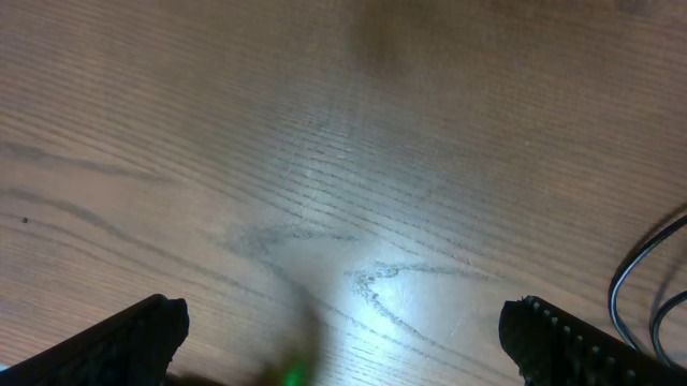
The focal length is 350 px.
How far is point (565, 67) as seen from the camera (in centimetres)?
20.4

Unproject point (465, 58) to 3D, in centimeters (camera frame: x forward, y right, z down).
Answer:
(21.0, 7.2, -8.2)

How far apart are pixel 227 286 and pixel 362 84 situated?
0.197 metres

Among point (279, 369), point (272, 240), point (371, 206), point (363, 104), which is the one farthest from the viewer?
point (279, 369)

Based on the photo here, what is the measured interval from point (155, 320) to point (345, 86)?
17.8 cm

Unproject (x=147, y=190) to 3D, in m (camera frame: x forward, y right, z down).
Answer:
(0.272, -0.156, -0.002)

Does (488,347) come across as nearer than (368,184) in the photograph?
No

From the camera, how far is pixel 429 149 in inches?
9.09

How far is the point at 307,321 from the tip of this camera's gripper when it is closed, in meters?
0.210

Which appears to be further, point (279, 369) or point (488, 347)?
point (279, 369)

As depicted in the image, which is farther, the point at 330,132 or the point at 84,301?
the point at 84,301

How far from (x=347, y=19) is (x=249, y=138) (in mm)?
103

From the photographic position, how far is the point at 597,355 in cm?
6.7

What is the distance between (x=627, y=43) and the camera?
19.6 cm

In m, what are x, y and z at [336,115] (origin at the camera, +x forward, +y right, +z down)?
(0.233, -0.006, -0.052)

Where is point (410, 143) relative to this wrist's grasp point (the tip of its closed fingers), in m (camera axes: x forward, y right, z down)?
(0.136, 0.044, -0.067)

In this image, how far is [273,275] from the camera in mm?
281

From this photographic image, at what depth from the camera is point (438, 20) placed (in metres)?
0.206

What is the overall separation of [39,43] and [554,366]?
1.144ft

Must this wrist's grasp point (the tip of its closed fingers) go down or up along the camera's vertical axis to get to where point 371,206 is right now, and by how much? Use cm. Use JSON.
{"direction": "up", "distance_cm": 2.4}

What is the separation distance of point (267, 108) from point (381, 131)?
0.079 m

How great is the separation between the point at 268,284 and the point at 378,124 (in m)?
0.156

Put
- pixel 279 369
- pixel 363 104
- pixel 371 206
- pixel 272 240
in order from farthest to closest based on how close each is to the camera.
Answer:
pixel 279 369
pixel 272 240
pixel 371 206
pixel 363 104

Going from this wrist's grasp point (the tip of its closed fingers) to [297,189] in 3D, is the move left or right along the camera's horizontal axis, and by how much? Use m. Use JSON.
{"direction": "left", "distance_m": 0.034}

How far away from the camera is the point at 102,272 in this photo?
306 millimetres

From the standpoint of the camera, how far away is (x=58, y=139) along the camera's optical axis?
270mm

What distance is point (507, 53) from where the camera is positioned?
0.206m
